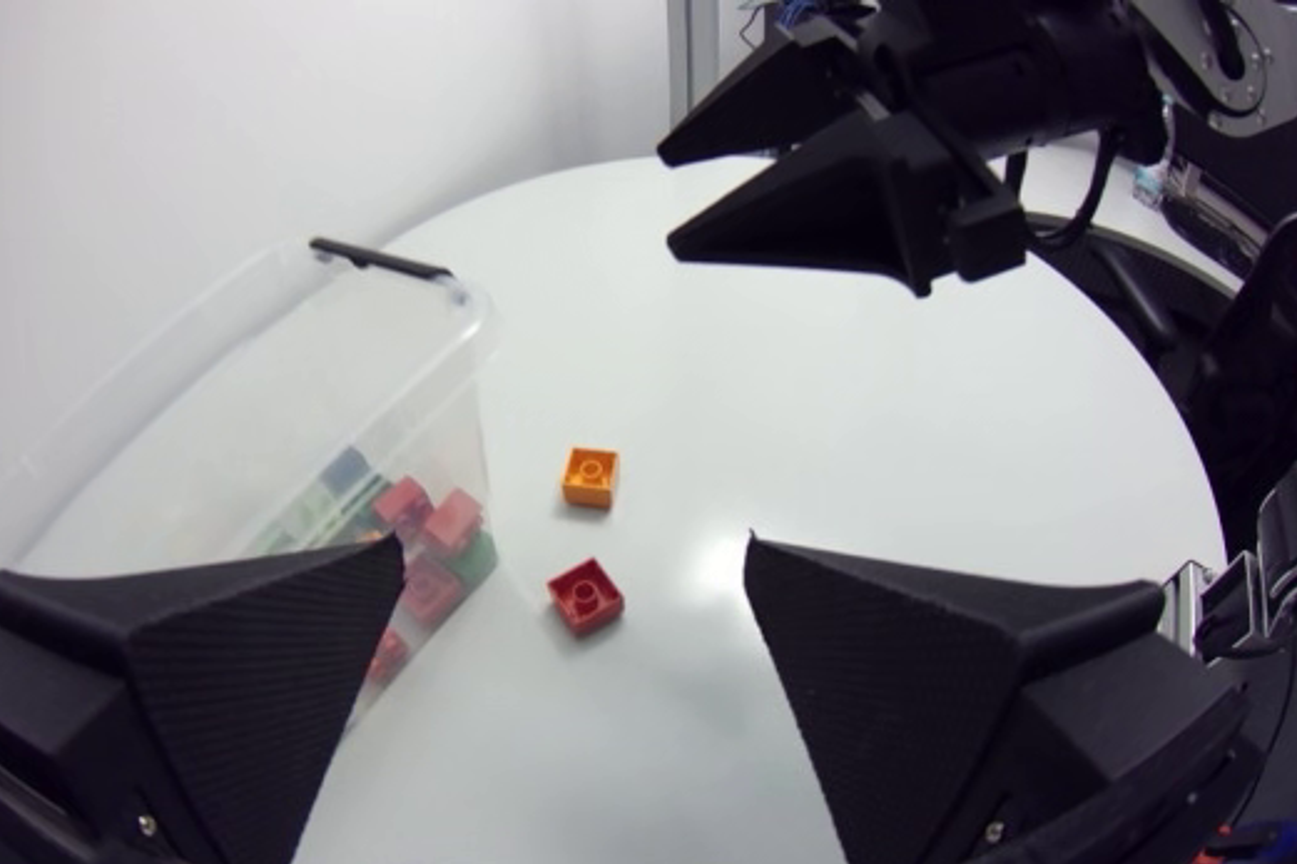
Input: What's the minimum gripper opening that fits around the red brick in inches? Digits only.
Output: 1.4
Input: Roughly how far is the container at (272,374) from the red brick at (588,593) in the actual scene in inches? Digits only.
Output: 9.2
Input: Estimate how far from the lens the container is. (Unit: inches) Digits only.
Output: 12.6
